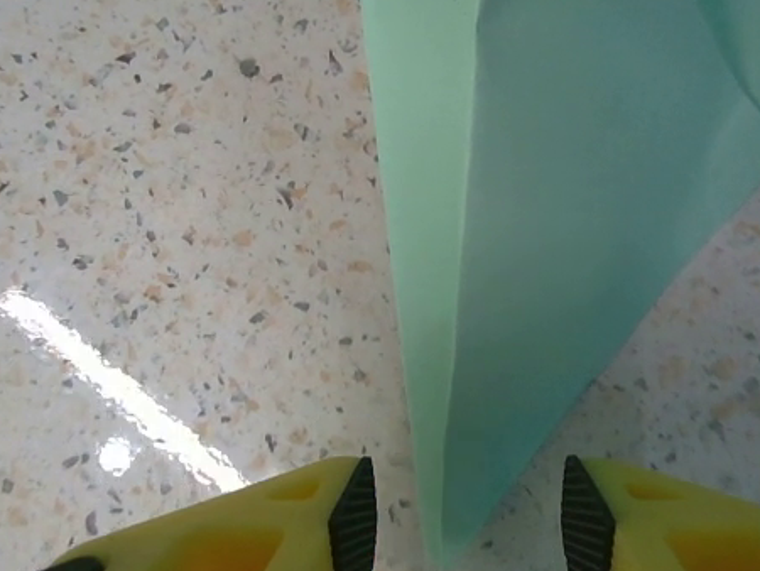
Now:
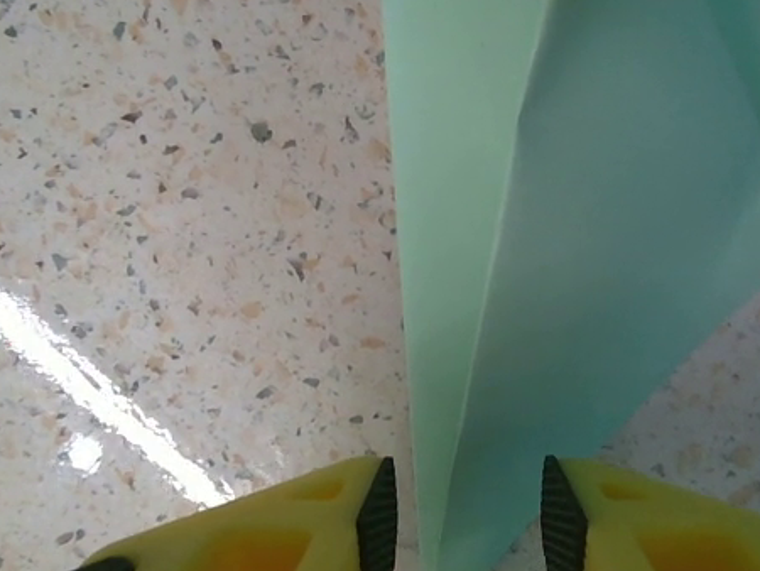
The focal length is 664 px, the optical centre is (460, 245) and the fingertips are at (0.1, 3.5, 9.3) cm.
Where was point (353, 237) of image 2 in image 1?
[339, 165]
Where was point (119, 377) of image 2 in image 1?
[118, 306]
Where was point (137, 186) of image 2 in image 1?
[133, 123]
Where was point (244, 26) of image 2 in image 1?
out of view
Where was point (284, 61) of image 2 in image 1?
[270, 0]
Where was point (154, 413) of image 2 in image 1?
[152, 339]
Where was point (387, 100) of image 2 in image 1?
[363, 31]
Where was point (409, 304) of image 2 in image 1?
[393, 231]
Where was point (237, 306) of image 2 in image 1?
[229, 235]
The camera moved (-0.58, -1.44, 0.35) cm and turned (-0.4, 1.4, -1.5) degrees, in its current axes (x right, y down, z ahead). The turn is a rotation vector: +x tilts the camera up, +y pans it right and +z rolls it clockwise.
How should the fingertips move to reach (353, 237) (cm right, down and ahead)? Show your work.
In image 1: (339, 165)
Lens distortion: small
Without the rotation = (339, 165) rotated by (0.4, -1.4, 1.5) degrees = (324, 157)
Shift in y = 157 - 237 = -80 px
Pixels from centre = 157 - 245 = -88 px
Depth = (focal length * move down - pixels from centre * move ahead) / shift = (664 * (-1.44) - (-88) * 0.35) / (-80) = (-956.16 - (-30.8)) / (-80) = -925.36 / (-80) = 11.6 cm
Right of the camera = (x - centre x) * depth / focal length = (353 - 460) * 11.6 / 664 = -1.9 cm
Down from the camera = (y - centre y) * depth / focal length = (237 - 245) * 11.6 / 664 = -0.1 cm
Offset = (right, down, depth) - fingertips = (-1.9, -0.1, 11.6) - (0.1, 3.5, 9.3) = (-2.0, -3.6, 2.3) cm
If I closed now, would that point be between the fingertips? no
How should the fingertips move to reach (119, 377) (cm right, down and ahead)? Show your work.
In image 1: (118, 306)
Lens distortion: small
Without the rotation = (118, 306) rotated by (0.4, -1.4, 1.5) degrees = (96, 293)
Shift in y = 293 - 377 = -84 px
Pixels from centre = 293 - 245 = 48 px
Depth = (focal length * move down - pixels from centre * move ahead) / shift = (664 * (-1.44) - 48 * 0.35) / (-84) = (-956.16 - 16.8) / (-84) = -972.96 / (-84) = 11.6 cm
Right of the camera = (x - centre x) * depth / focal length = (119 - 460) * 11.6 / 664 = -6.0 cm
Down from the camera = (y - centre y) * depth / focal length = (377 - 245) * 11.6 / 664 = 2.3 cm
Offset = (right, down, depth) - fingertips = (-6.0, 2.3, 11.6) - (0.1, 3.5, 9.3) = (-6.1, -1.2, 2.3) cm
If I closed now, would that point be between the fingertips? no
